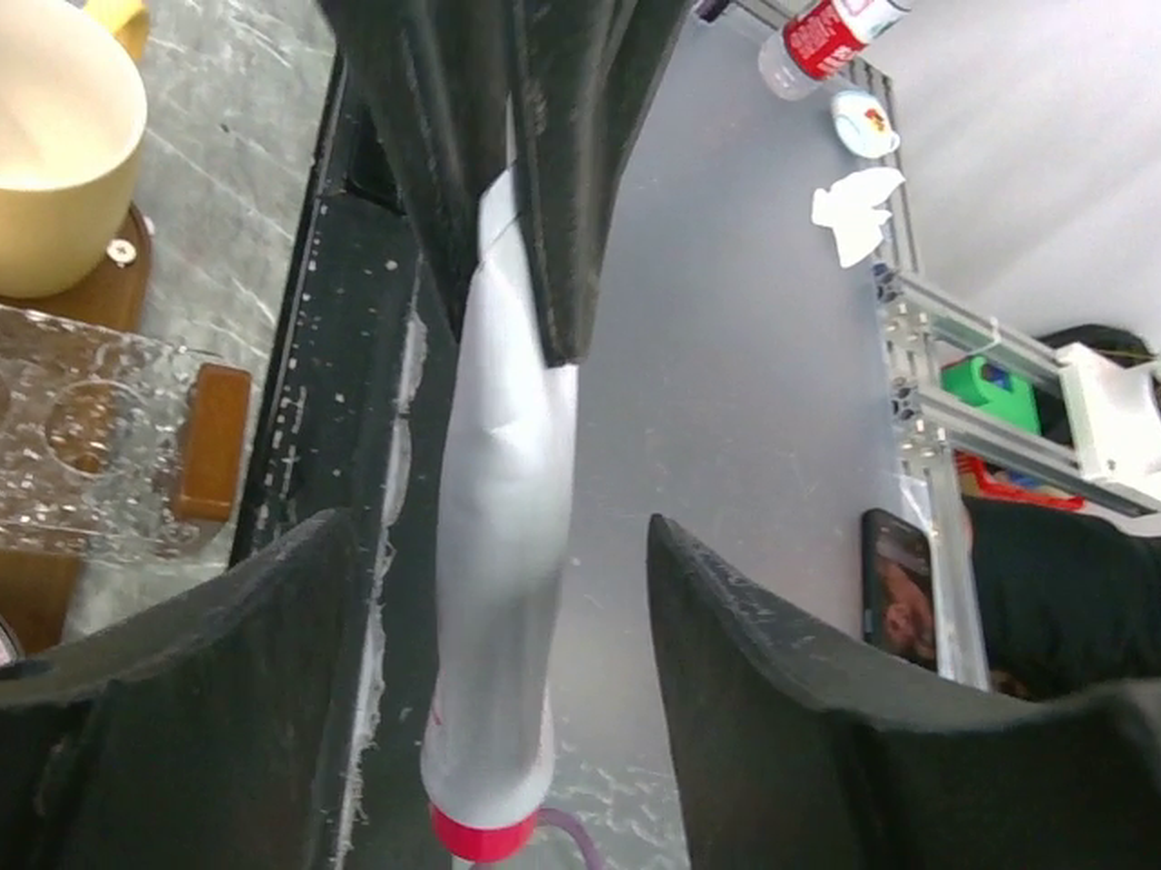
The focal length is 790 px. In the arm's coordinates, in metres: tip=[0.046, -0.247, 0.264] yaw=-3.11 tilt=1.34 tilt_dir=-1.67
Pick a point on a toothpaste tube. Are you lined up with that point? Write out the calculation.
Toothpaste tube: at (499, 454)
Going straight down, the gripper lands at: (239, 674)
Error right in the image ≈ -0.021 m, after correcting for the viewing angle (in raw pixels, the point is right of the landing spot)
Error up in the image ≈ -0.003 m
Image right, in the arm's axes = (cos(yaw), sin(yaw)) = (cos(-3.11), sin(-3.11)) = (-1.000, -0.032)
Image up, in the arm's axes = (-sin(yaw), cos(yaw)) = (0.032, -1.000)
Move = error right · image right + error up · image up = -0.021 · (-1.000, -0.032) + (-0.003) · (0.032, -1.000) = (0.021, 0.004) m
Goal = tip + move = (0.046, -0.247) + (0.021, 0.004) = (0.067, -0.243) m
Length of the move = √(0.021² + 0.004²) = 0.021 m
Lined up (within 0.02 m)? 0.021 ≥ 0.02, so no
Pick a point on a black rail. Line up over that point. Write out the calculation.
Black rail: at (327, 363)
Going straight down, the gripper lands at: (239, 674)
Error right in the image ≈ 0.019 m
Error up in the image ≈ 0.162 m
Image right, in the arm's axes = (cos(yaw), sin(yaw)) = (cos(-3.11), sin(-3.11)) = (-1.000, -0.032)
Image up, in the arm's axes = (-sin(yaw), cos(yaw)) = (0.032, -1.000)
Move = error right · image right + error up · image up = 0.019 · (-1.000, -0.032) + 0.162 · (0.032, -1.000) = (-0.014, -0.163) m
Goal = tip + move = (0.046, -0.247) + (-0.014, -0.163) = (0.032, -0.410) m
Length of the move = √((-0.014)² + (-0.163)²) = 0.164 m
Lined up already (within 0.02 m)? 0.164 ≥ 0.02, so no
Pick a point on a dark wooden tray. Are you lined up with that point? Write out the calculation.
Dark wooden tray: at (124, 290)
Going straight down, the gripper lands at: (239, 674)
Error right in the image ≈ -0.082 m
Error up in the image ≈ 0.158 m
Image right, in the arm's axes = (cos(yaw), sin(yaw)) = (cos(-3.11), sin(-3.11)) = (-1.000, -0.032)
Image up, in the arm's axes = (-sin(yaw), cos(yaw)) = (0.032, -1.000)
Move = error right · image right + error up · image up = -0.082 · (-1.000, -0.032) + 0.158 · (0.032, -1.000) = (0.087, -0.155) m
Goal = tip + move = (0.046, -0.247) + (0.087, -0.155) = (0.133, -0.402) m
Length of the move = √(0.087² + (-0.155)²) = 0.178 m
Lined up (within 0.02 m)? 0.178 ≥ 0.02, so no
